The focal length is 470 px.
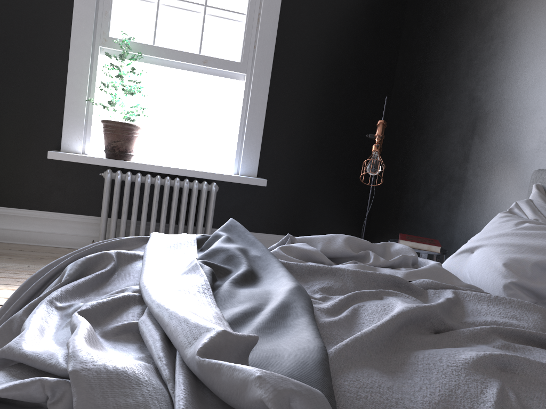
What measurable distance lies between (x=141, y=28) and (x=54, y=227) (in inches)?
80.1

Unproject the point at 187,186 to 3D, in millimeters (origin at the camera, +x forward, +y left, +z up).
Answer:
(4383, 789, 253)

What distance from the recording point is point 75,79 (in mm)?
4238

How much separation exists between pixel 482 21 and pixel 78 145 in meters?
3.63

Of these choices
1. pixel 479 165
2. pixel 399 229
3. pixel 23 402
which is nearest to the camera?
pixel 23 402

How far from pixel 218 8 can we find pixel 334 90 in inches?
55.8

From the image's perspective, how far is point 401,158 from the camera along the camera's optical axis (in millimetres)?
4790

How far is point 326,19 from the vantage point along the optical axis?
4.84m

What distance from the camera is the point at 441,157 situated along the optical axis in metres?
4.14

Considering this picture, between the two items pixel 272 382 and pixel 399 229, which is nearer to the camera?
pixel 272 382

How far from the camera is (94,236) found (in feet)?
15.0

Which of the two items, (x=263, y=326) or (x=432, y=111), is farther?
(x=432, y=111)

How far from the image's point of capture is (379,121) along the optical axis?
3796 mm

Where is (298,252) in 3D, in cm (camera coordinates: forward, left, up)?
(213, -11, -17)

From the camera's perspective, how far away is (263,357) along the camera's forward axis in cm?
104

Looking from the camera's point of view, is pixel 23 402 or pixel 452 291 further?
pixel 452 291

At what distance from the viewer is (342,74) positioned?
16.3 feet

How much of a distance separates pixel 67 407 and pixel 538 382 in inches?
42.4

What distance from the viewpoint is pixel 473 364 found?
46.6 inches

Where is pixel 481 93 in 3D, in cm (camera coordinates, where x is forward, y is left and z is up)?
(371, -164, 95)

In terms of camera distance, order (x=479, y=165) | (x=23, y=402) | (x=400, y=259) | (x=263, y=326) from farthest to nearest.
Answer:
(x=479, y=165) → (x=400, y=259) → (x=263, y=326) → (x=23, y=402)

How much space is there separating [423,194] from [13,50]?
3913 millimetres

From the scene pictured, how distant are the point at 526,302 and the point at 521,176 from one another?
1805mm
